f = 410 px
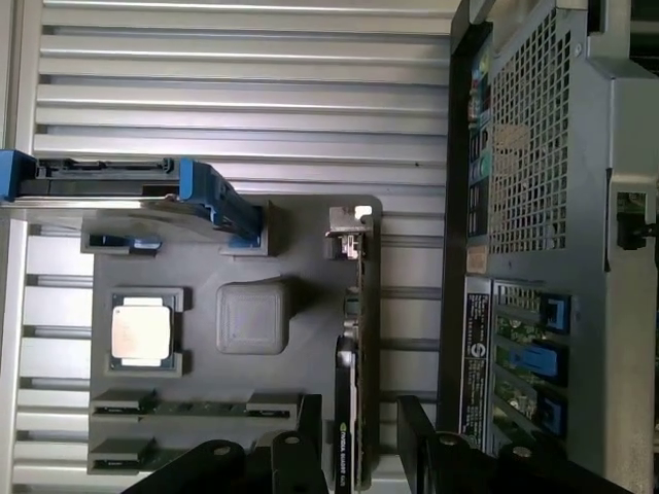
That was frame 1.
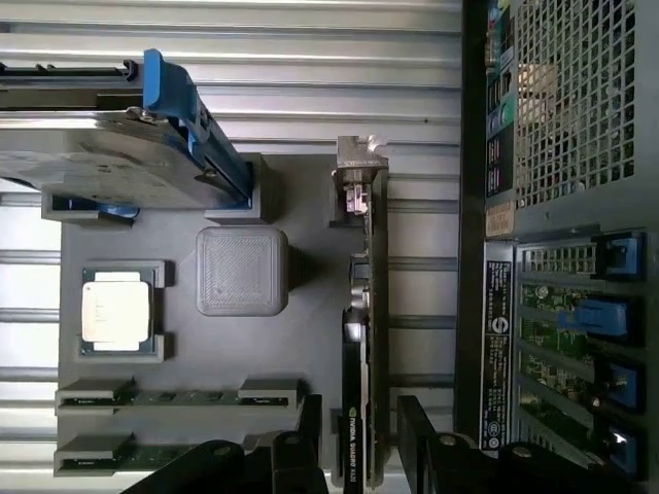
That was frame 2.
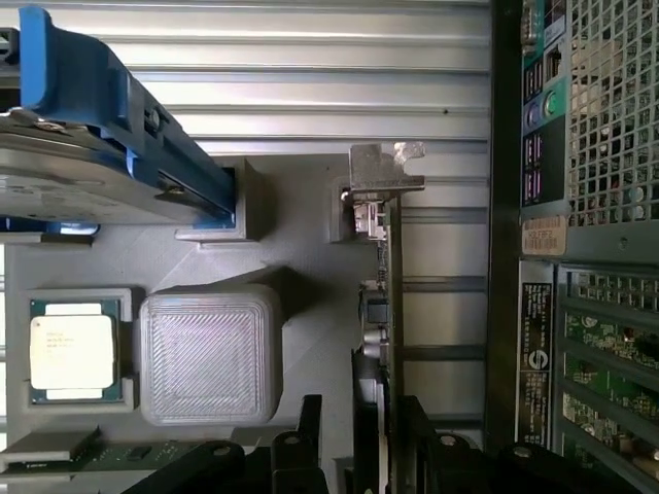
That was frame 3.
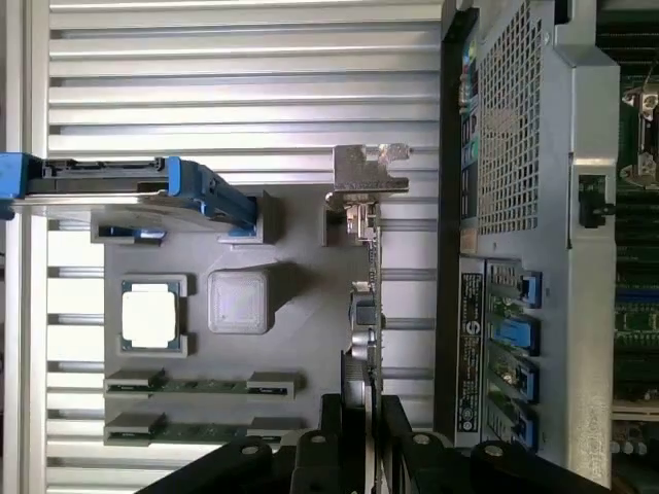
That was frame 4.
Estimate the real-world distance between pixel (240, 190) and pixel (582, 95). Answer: 23.5 centimetres
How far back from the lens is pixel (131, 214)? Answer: 21.1 centimetres
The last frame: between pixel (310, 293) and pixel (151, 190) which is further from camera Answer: pixel (310, 293)
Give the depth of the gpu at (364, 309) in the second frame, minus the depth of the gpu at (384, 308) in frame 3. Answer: 4.5 centimetres
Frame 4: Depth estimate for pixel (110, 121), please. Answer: 33.1 centimetres
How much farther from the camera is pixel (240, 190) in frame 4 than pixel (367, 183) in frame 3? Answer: 21.6 centimetres
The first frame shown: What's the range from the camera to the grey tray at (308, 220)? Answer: 30.4 centimetres
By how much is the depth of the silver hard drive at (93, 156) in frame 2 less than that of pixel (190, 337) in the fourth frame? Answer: 16.8 centimetres
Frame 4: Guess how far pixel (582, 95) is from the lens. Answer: 14.6 centimetres
